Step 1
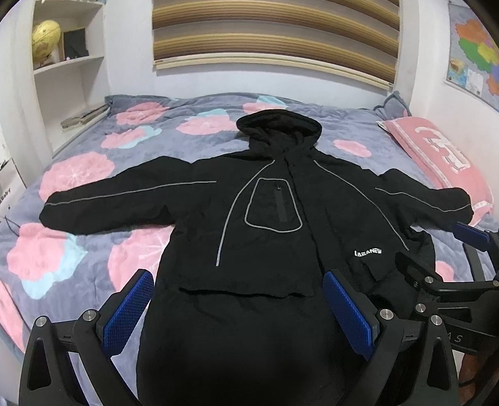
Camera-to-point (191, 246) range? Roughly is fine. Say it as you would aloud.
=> Thirty centimetres.
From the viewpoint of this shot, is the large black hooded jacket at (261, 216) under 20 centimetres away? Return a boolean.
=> False
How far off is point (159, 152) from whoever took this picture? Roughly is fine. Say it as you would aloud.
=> Fifty-five centimetres.
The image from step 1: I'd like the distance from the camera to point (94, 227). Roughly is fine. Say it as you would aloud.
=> Thirty-one centimetres.
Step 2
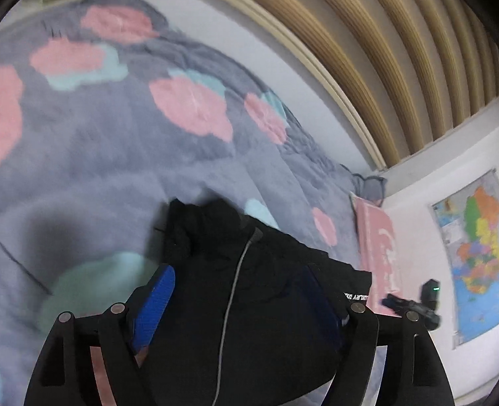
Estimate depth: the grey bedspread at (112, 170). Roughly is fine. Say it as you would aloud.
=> Twenty-four centimetres.
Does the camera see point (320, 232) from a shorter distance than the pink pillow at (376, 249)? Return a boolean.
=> True
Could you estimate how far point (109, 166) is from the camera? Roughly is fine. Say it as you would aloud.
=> Twenty-four centimetres.
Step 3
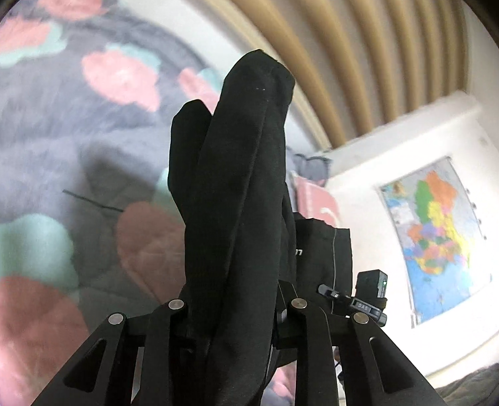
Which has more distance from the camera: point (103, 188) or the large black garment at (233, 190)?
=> Point (103, 188).
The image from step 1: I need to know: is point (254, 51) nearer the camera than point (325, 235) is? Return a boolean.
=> False
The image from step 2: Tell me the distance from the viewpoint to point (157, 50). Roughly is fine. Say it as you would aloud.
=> Forty-one centimetres.
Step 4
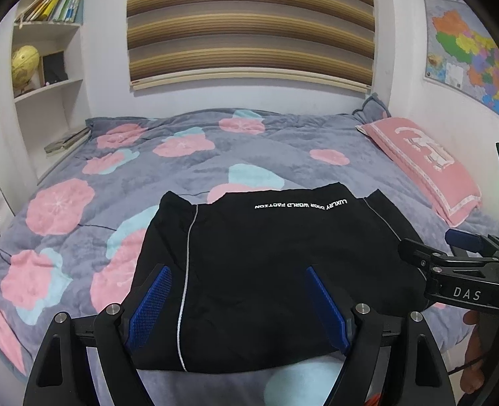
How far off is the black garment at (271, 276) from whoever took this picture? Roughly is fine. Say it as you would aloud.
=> Twenty-six centimetres.
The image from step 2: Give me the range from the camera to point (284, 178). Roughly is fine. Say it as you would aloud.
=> Fifty-nine centimetres.
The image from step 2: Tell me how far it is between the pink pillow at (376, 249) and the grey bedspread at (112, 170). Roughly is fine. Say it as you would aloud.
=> One hundred two centimetres.
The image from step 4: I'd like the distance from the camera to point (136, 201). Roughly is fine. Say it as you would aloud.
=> Forty-eight centimetres.
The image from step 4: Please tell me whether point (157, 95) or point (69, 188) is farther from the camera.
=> Point (157, 95).
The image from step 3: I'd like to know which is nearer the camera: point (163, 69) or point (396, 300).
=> Point (163, 69).
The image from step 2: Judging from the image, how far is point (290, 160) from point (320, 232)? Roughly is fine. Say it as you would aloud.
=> Twenty-six centimetres.
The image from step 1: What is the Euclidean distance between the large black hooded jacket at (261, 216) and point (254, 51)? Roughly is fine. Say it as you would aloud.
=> Eighty-eight centimetres.
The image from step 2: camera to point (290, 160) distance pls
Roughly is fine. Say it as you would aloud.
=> Sixty-eight centimetres.
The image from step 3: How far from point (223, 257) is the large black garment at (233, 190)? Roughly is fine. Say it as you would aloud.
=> Three centimetres.
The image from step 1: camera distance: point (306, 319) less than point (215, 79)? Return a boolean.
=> True
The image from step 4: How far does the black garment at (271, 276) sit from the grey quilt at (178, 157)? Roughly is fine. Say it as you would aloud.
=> Fifty-four centimetres.
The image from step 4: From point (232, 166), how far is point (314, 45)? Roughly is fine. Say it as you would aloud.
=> Eighty-three centimetres.
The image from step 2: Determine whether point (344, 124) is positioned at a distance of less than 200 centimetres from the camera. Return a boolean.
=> True
